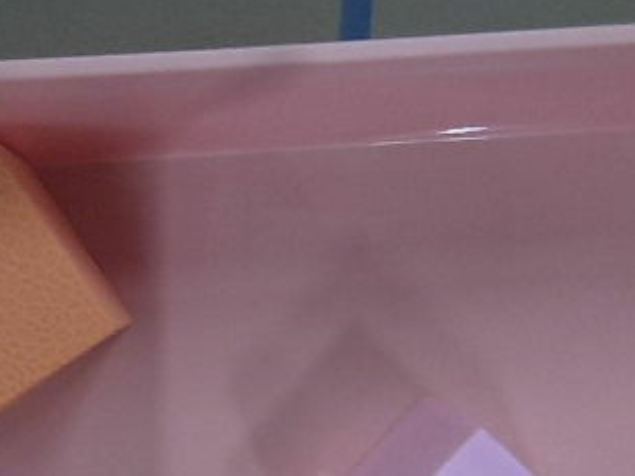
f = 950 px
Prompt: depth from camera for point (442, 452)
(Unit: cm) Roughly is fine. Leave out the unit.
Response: 26

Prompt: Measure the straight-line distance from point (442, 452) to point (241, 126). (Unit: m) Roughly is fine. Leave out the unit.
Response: 0.11

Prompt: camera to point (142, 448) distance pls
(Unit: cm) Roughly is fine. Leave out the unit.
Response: 30

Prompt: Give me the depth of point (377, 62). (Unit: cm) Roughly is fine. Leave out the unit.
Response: 22

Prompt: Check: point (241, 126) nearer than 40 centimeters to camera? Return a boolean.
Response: true

